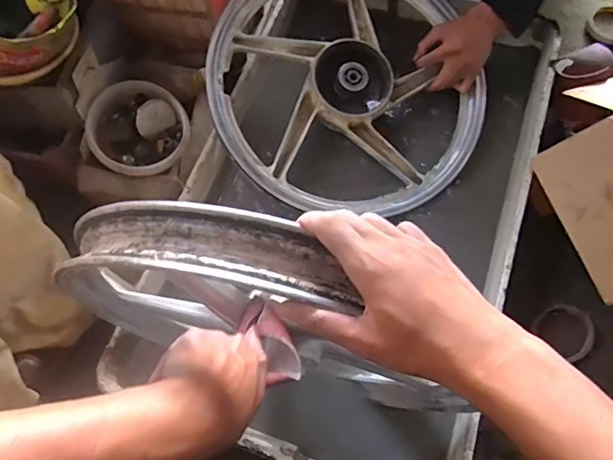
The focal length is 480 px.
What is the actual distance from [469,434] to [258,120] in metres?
0.616

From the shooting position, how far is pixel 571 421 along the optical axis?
0.224m

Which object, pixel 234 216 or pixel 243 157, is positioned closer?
pixel 234 216

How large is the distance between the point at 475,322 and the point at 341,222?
0.099 m

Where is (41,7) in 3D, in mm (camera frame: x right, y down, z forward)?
(-347, -291, 645)

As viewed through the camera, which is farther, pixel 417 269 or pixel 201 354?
pixel 201 354

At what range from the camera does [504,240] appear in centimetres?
66.5

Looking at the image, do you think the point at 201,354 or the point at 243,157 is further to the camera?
the point at 243,157

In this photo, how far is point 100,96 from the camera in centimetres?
75.3

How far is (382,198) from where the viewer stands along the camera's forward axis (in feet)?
2.525

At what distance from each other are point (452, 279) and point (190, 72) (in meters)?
0.671

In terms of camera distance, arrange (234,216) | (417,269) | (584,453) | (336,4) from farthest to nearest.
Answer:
(336,4)
(234,216)
(417,269)
(584,453)

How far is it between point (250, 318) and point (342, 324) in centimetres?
17.0

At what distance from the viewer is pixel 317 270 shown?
12.88 inches

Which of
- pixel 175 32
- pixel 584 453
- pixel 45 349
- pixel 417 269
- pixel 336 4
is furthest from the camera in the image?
pixel 336 4

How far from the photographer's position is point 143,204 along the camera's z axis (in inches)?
14.15

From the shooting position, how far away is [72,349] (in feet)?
2.518

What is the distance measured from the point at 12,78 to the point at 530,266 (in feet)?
2.694

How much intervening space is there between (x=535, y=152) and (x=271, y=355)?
0.496m

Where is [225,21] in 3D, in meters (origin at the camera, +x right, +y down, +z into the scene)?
(-0.126, -0.325, 0.759)

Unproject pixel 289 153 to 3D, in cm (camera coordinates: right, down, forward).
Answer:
(-2.6, -12.0, 76.0)

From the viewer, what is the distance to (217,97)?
739 millimetres

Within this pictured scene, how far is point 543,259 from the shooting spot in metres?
0.744
